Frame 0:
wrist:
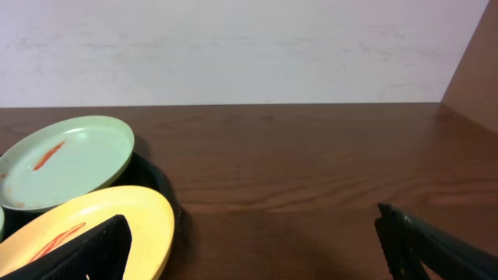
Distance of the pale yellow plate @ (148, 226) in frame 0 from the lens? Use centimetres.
I'd say 28.1 cm.

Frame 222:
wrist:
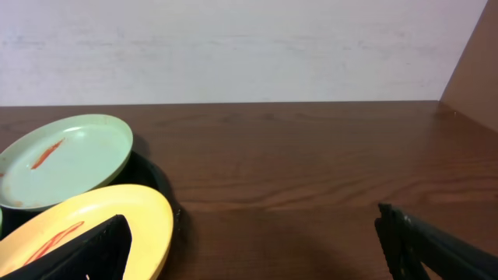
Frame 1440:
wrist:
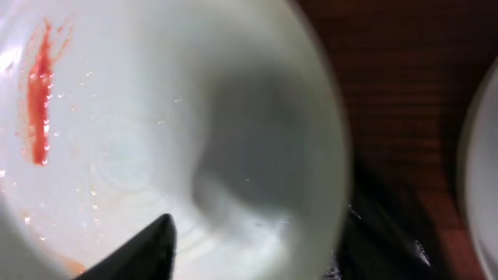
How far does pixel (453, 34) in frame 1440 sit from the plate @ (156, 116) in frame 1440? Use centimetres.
About 13.7 cm.

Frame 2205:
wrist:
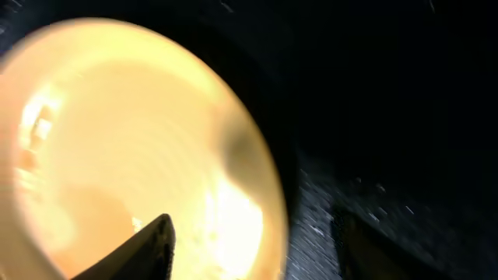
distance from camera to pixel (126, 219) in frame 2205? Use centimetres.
I'd estimate 14.7 cm.

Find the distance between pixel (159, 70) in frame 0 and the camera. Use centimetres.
Roughly 56.6 cm.

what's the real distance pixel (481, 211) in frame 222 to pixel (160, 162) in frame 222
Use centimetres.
My estimate is 48.4 cm.

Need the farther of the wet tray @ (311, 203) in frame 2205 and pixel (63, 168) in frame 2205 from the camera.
Probably pixel (63, 168) in frame 2205.

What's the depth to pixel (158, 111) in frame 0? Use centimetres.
That's 60.8 cm.

